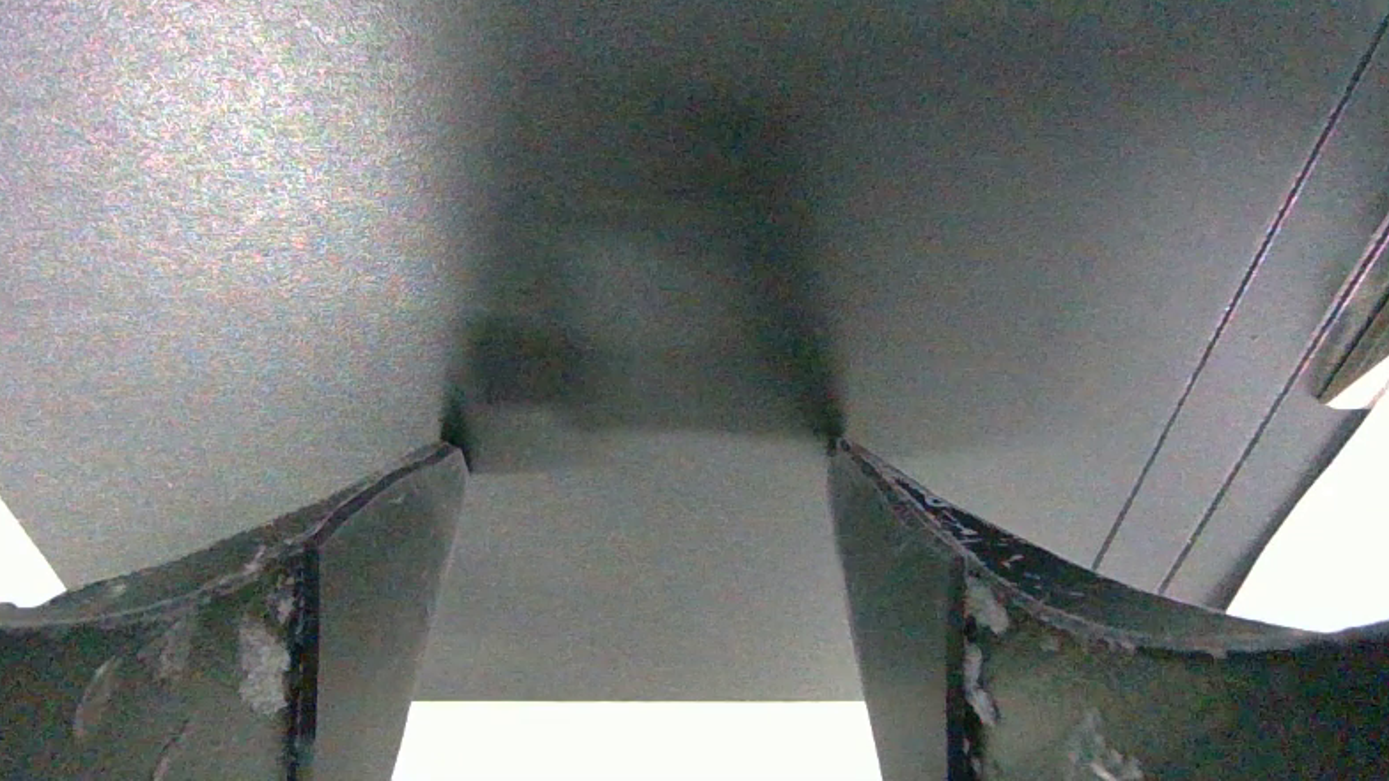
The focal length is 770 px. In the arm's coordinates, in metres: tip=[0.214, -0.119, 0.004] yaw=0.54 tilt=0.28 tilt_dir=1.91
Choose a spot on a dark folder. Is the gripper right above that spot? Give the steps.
Dark folder: pixel (186, 199)
Going straight down, the gripper lands at: (638, 450)
Gap right in the image ≈ -0.067 m
Gap up in the image ≈ 0.054 m
Image right, in the arm's axes = (cos(yaw), sin(yaw)) = (cos(0.54), sin(0.54)) = (0.858, 0.514)
Image up, in the arm's axes = (-sin(yaw), cos(yaw)) = (-0.514, 0.858)
Move = gap right × image right + gap up × image up = -0.067 × (0.858, 0.514) + 0.054 × (-0.514, 0.858) = (-0.085, 0.012) m
Target = tip + move = (0.214, -0.119) + (-0.085, 0.012) = (0.129, -0.107) m
Length of the move = √((-0.085)² + 0.012²) = 0.086 m
Lined up (within 0.02 m)? 0.086 ≥ 0.02, so no
